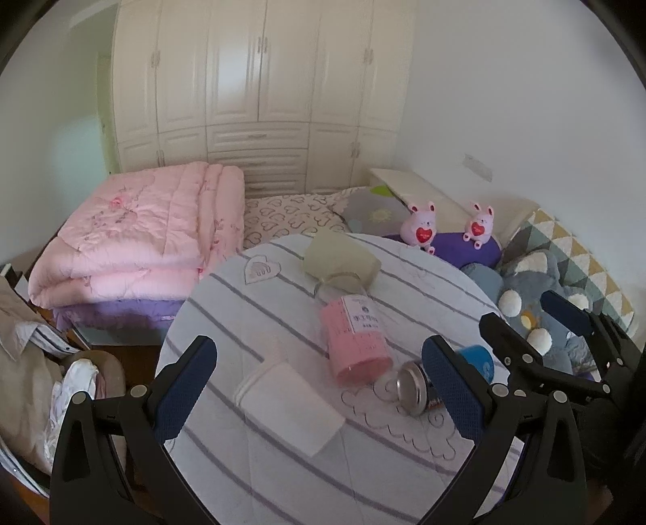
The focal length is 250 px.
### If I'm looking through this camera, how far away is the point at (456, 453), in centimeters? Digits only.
18.9

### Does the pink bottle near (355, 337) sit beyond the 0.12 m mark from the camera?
yes

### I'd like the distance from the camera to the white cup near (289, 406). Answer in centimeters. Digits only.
19.2

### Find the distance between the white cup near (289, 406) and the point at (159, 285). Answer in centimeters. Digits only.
69.4

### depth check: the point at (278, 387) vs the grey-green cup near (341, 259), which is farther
grey-green cup near (341, 259)

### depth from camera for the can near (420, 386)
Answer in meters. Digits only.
0.213

